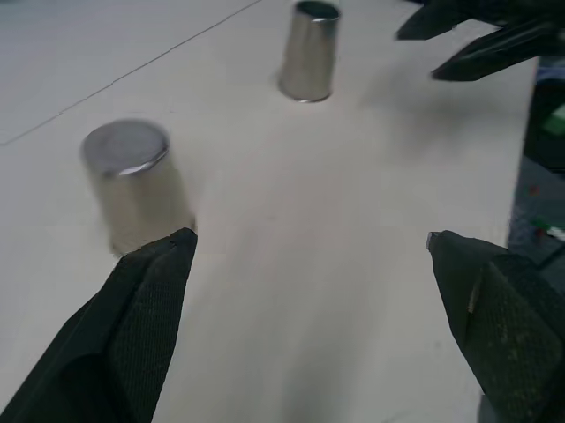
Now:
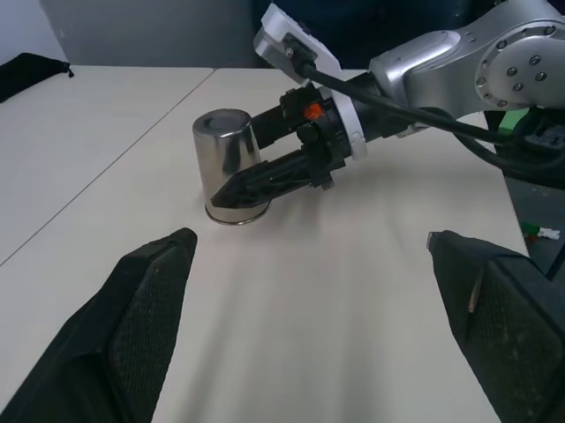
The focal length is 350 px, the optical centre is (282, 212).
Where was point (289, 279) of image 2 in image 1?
[311, 157]
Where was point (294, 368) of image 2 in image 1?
[302, 212]
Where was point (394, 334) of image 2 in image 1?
[380, 210]
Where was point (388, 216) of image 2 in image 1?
[402, 135]
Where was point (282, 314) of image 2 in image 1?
[302, 178]
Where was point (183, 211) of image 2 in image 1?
[234, 90]
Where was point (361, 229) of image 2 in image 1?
[377, 138]
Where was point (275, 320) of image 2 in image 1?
[295, 180]
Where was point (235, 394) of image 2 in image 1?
[257, 216]
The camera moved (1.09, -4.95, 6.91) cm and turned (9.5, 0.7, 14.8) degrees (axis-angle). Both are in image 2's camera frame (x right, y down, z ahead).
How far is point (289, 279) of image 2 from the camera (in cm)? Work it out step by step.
In image 1: (311, 157)
Lens distortion: small
With the camera's turn undone = (311, 157) rotated by (-9.5, -0.7, -14.8) degrees = (299, 210)
Disparity in y = 210 - 279 = -69 px
Pixels from centre = 210 - 212 = -2 px
Depth = (focal length * move down - pixels from centre * move ahead) / disparity = (350 * (-4.95) - (-2) * 6.91) / (-69) = (-1732.5 - (-13.82)) / (-69) = -1718.68 / (-69) = 24.9 cm
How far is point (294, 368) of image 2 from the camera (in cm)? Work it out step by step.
In image 1: (302, 212)
Lens distortion: small
With the camera's turn undone = (302, 212) rotated by (-9.5, -0.7, -14.8) degrees = (305, 265)
Disparity in y = 265 - 368 = -103 px
Pixels from centre = 265 - 212 = 53 px
Depth = (focal length * move down - pixels from centre * move ahead) / disparity = (350 * (-4.95) - 53 * 6.91) / (-103) = (-1732.5 - 366.23) / (-103) = -2098.73 / (-103) = 20.4 cm
